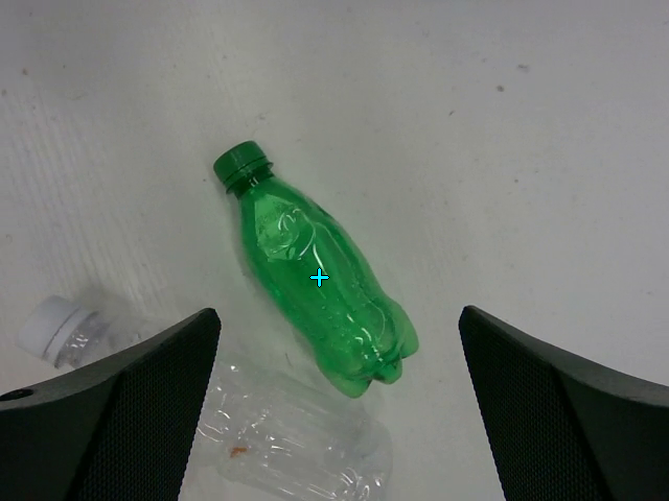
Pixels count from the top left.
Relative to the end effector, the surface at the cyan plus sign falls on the left.
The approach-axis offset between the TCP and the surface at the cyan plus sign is 6 centimeters.
